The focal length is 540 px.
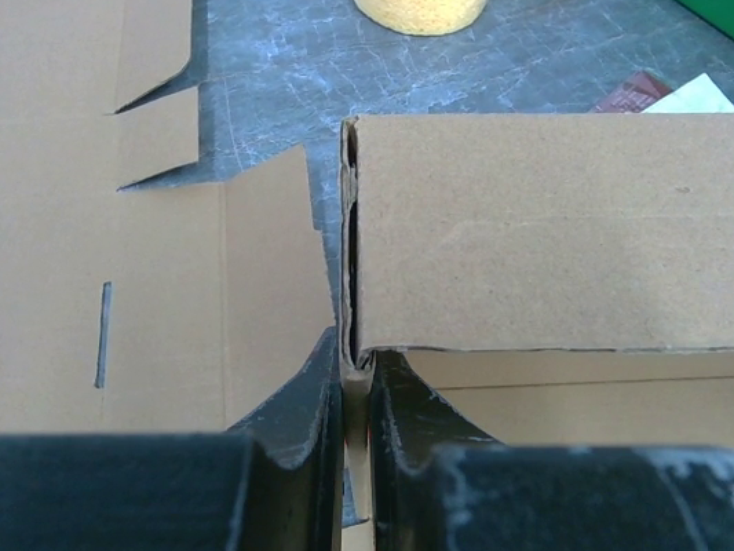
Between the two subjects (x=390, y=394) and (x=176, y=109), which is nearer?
(x=390, y=394)

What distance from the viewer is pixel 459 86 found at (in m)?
0.370

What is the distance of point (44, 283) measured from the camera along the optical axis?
29.5 centimetres

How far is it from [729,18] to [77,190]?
46.3 centimetres

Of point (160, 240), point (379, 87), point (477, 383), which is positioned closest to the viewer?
point (477, 383)

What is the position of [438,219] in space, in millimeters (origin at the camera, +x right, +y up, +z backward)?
(14, 11, -105)

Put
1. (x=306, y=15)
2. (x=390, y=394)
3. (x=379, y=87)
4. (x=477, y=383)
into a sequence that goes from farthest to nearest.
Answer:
(x=306, y=15) > (x=379, y=87) > (x=477, y=383) > (x=390, y=394)

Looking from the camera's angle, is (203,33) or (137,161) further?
(203,33)

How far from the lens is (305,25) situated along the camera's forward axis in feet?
1.287

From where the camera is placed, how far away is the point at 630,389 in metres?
0.275

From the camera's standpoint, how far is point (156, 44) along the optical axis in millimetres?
359

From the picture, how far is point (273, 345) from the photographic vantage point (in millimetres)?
283

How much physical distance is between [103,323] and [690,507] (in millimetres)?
300

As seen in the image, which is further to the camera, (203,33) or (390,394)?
(203,33)

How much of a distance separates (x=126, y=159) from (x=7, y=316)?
0.112 metres

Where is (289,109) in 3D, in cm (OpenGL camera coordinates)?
(-5.1, 11.0, -35.6)

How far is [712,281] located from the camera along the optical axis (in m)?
0.098

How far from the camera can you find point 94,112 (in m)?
0.349

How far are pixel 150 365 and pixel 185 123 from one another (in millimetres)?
146

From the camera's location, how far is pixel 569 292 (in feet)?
0.317

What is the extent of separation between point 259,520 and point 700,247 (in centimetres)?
9.6

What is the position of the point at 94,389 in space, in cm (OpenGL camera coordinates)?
(-13.7, -5.7, -27.0)

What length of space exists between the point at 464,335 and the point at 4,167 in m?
0.344
